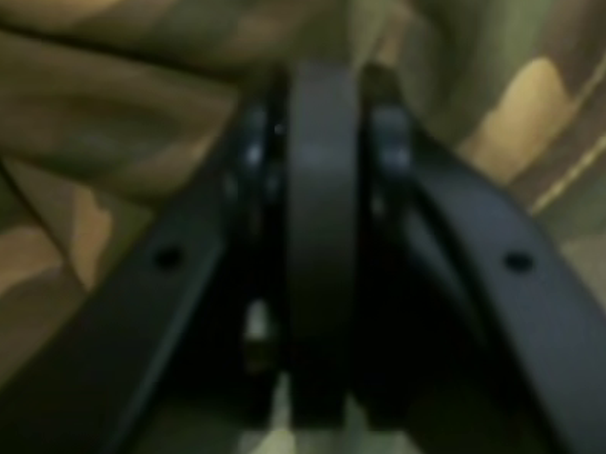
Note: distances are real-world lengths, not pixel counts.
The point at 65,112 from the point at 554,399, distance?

~95 mm

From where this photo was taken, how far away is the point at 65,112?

~134 mm

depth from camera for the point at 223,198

~91 mm

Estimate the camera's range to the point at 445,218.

~87 mm

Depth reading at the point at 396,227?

~89 mm

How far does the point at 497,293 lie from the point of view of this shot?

~76 mm

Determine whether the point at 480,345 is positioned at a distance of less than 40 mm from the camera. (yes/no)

no

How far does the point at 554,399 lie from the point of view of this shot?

~65 mm

